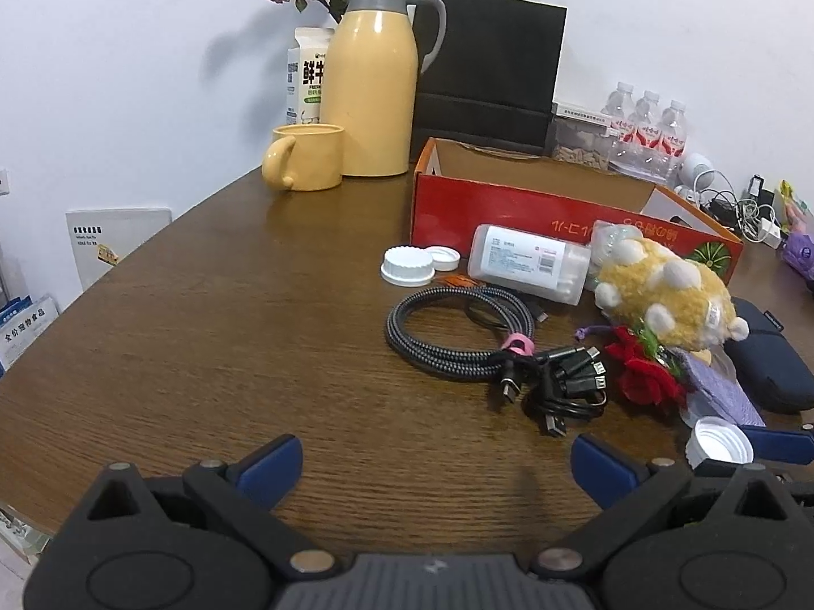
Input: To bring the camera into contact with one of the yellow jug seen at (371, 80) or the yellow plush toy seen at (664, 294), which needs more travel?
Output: The yellow jug.
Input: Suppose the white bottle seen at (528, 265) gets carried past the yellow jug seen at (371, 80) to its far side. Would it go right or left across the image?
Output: Left.
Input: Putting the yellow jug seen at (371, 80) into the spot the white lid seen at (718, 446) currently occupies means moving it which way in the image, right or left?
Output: Right.
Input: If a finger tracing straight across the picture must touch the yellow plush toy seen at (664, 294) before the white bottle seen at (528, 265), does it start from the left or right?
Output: Right.
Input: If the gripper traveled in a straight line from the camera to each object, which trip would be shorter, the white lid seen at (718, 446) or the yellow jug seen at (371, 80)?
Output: The white lid.
